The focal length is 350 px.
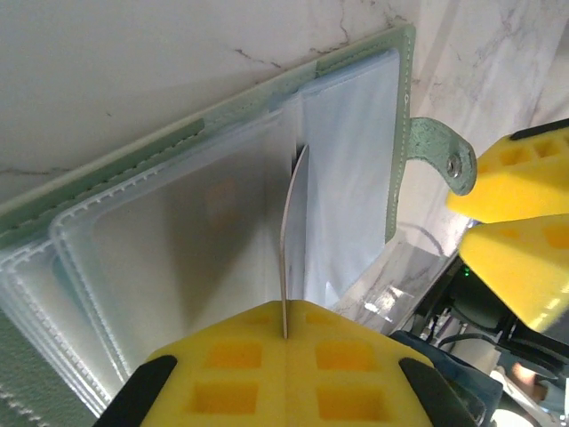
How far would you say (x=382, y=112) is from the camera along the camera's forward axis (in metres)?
0.141

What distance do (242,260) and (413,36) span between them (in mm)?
115

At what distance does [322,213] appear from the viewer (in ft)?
0.426

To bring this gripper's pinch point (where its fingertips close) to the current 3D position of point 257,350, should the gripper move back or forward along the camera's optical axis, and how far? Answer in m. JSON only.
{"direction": "back", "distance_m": 0.026}

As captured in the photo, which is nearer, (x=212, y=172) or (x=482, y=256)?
(x=212, y=172)

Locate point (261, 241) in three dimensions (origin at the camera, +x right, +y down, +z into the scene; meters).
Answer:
(-0.007, 0.009, 0.112)

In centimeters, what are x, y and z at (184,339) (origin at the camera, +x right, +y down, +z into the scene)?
(-2.0, 2.6, 7.1)

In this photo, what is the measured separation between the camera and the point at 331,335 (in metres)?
0.073

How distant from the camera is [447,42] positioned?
17.3cm

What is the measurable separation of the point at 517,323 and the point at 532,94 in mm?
288

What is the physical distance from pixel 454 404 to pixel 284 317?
0.116 ft

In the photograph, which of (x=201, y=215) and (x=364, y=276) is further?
(x=364, y=276)

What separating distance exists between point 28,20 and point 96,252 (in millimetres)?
41

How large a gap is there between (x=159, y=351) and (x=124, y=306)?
0.019 metres

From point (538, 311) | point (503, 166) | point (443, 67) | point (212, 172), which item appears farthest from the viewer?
point (443, 67)

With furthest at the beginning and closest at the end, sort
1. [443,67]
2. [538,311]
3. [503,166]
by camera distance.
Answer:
[443,67], [503,166], [538,311]

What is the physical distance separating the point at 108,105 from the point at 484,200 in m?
0.150

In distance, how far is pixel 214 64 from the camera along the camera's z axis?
0.253ft

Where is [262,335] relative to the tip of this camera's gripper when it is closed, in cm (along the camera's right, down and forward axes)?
(-0.5, -0.4, -2.3)

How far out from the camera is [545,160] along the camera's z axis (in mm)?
137

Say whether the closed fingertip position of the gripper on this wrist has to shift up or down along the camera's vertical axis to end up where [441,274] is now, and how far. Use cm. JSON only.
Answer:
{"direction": "down", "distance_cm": 4.0}

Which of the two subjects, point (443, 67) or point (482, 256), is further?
point (443, 67)

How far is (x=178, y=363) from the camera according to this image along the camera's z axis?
0.063 metres

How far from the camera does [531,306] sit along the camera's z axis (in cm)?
11.8

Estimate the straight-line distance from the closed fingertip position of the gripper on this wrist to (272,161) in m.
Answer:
0.045

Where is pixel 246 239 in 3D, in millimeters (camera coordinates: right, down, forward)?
(-11, 8, 105)

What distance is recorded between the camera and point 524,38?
297mm
